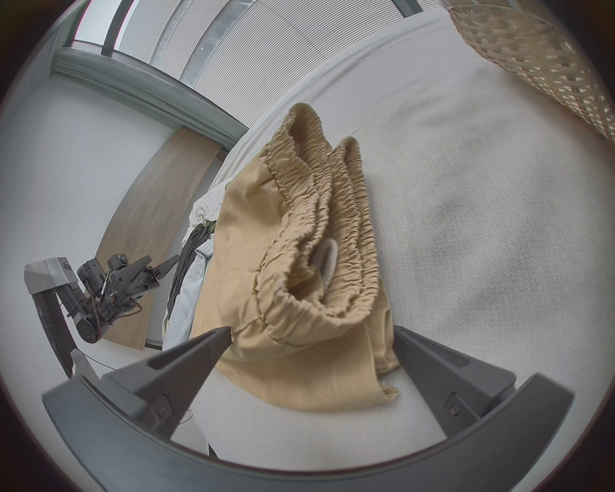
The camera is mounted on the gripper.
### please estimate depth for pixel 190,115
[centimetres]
84.7 cm

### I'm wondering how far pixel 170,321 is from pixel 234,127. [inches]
51.3 in

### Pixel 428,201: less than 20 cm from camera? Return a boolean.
true

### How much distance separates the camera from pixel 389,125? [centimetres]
12.4 cm

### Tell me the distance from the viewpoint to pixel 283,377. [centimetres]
9.2 cm

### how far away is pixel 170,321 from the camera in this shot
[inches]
14.8 in

